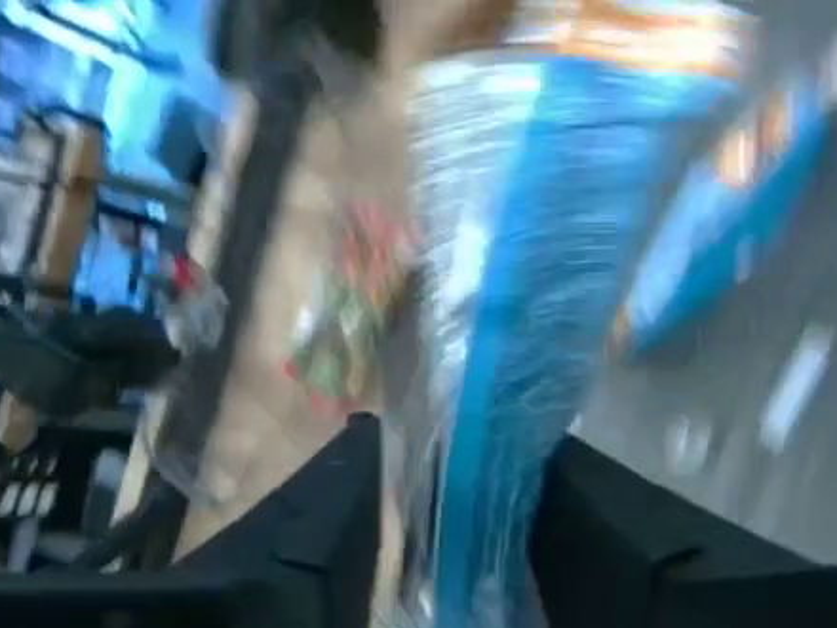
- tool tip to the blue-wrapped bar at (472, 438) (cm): 2.2
